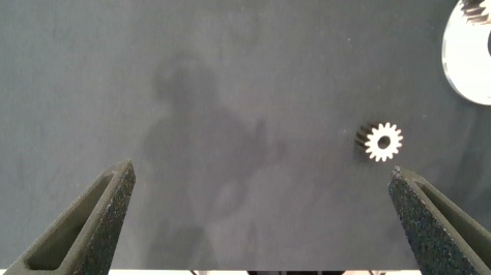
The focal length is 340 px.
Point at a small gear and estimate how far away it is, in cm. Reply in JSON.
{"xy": [377, 136], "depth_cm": 35.3}
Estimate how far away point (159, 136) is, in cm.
35.4
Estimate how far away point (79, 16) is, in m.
0.309
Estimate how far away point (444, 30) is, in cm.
34.6
